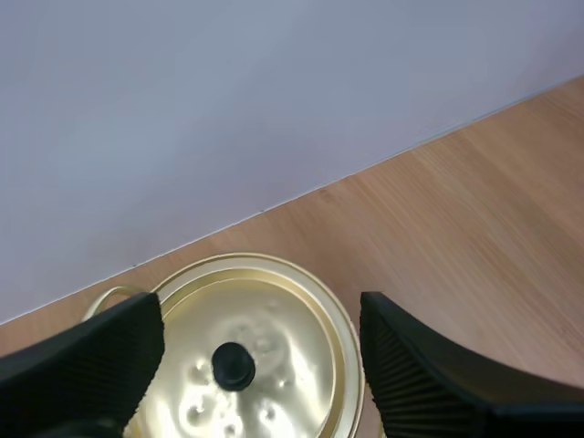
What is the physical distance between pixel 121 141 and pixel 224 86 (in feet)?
0.255

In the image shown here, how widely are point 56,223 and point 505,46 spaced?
1.510ft

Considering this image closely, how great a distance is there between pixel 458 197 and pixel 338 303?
0.770ft

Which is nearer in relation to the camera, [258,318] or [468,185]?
[258,318]

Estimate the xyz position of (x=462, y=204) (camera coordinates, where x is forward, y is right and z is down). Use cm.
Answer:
(40.8, 18.9, -1.5)

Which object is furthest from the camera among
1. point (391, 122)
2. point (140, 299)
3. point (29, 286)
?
point (391, 122)

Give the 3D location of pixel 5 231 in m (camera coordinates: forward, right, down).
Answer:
(0.241, -0.201, 0.009)

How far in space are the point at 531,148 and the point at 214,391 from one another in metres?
0.473

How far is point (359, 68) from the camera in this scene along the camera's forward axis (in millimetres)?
294

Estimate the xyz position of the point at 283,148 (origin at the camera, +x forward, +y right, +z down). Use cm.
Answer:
(32.5, -1.4, -6.4)

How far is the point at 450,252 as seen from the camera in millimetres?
375

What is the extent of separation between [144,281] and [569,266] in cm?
43.8

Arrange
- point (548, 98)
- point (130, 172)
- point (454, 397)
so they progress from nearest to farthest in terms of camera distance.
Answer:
point (454, 397), point (130, 172), point (548, 98)

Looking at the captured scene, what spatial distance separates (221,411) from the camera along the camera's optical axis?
0.737 ft

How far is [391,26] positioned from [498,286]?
0.876 ft

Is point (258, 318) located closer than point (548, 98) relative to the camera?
Yes

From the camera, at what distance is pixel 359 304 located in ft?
1.121

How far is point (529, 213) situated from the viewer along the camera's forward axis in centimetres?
40.4

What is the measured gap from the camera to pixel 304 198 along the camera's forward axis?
40.6 cm

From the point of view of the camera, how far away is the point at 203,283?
0.272 m

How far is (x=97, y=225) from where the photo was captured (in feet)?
0.926

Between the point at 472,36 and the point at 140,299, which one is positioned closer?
the point at 140,299

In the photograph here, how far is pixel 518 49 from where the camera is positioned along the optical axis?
1.305 feet
